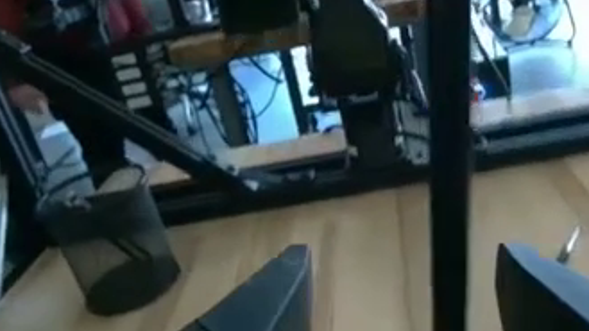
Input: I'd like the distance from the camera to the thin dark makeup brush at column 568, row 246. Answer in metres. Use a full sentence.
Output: Measured from the camera, the thin dark makeup brush at column 568, row 246 is 0.415m away.
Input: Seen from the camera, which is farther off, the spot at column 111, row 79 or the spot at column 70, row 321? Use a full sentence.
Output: From the camera's viewpoint, the farther of the spot at column 111, row 79 and the spot at column 70, row 321 is the spot at column 111, row 79.
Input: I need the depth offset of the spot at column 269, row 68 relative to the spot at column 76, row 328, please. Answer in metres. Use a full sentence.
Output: Relative to the spot at column 76, row 328, the spot at column 269, row 68 is further back by 1.938m.
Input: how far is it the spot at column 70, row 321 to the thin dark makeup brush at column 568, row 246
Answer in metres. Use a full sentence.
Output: A string stretched from the spot at column 70, row 321 to the thin dark makeup brush at column 568, row 246 would measure 0.405m.
